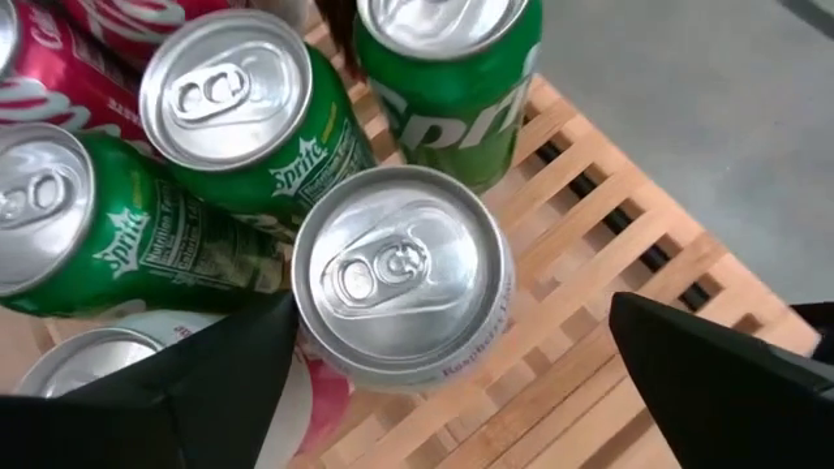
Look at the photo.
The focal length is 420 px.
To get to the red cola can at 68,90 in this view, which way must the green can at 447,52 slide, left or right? left
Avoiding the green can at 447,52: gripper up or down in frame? down
